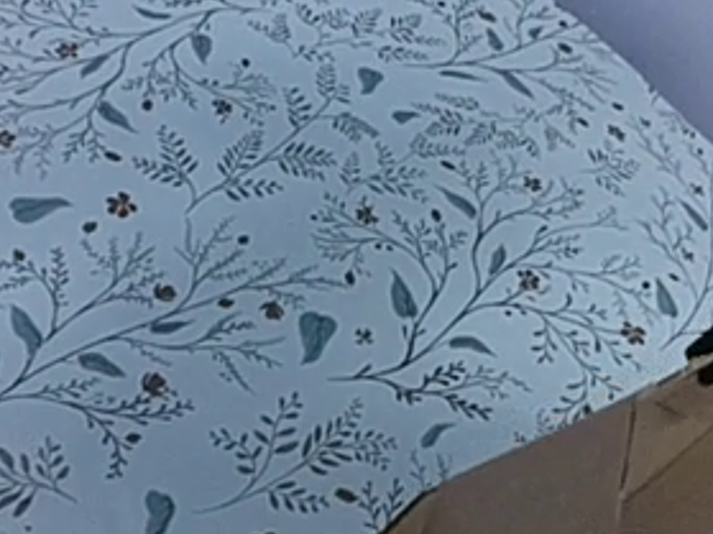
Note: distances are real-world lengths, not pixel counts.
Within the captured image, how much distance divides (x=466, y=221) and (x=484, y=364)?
0.11 meters

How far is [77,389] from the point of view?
1.246 feet

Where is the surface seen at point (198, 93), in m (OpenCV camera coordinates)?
(-0.100, -0.108, 0.532)

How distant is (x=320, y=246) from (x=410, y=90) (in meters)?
0.18

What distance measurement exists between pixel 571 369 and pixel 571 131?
22.9cm

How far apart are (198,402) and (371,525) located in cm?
9.8

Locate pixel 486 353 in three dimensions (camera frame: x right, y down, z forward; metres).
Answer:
(0.072, 0.048, 0.474)

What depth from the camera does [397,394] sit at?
1.430 ft

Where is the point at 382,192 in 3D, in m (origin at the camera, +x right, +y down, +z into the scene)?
(0.015, -0.045, 0.527)

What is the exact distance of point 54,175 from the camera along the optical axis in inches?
17.87

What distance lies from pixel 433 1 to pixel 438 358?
1.175 ft

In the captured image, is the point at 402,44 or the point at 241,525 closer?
the point at 241,525

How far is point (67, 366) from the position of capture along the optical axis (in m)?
0.39

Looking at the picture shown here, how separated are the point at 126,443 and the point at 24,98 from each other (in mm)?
227

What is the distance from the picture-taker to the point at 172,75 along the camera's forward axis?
0.53m

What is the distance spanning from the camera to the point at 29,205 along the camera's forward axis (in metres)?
0.43

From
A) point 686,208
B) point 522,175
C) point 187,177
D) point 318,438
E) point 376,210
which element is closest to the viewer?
point 318,438

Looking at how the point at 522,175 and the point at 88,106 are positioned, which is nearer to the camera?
the point at 88,106

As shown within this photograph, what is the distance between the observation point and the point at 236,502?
1.220 ft

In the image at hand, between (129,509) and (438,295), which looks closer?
(129,509)

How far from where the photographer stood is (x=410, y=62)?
62.8 centimetres

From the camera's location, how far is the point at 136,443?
1.227 feet

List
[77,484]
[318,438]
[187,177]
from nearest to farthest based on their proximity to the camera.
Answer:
[77,484] → [318,438] → [187,177]
